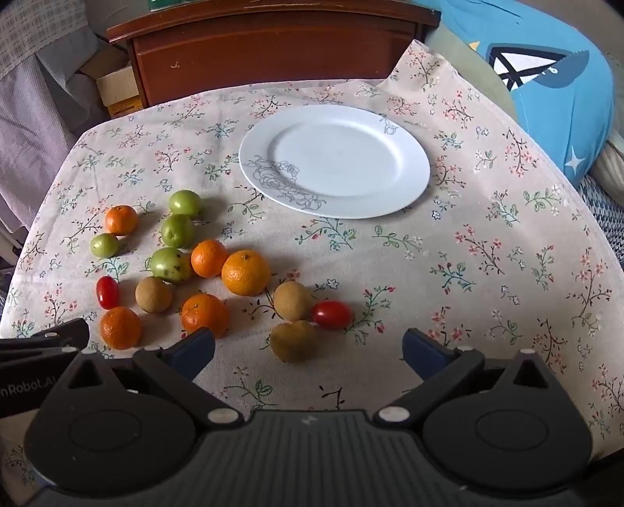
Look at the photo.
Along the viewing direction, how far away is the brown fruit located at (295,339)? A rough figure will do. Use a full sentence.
From where the picture was taken, the brown fruit located at (295,339) is about 17 centimeters away.

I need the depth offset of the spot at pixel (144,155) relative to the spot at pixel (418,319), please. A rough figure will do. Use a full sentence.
Measured from the camera, the spot at pixel (144,155) sits behind the spot at pixel (418,319) by 11 centimeters.

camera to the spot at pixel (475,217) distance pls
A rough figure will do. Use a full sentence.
Along the camera's viewing axis, the spot at pixel (475,217) is 27 centimeters out.

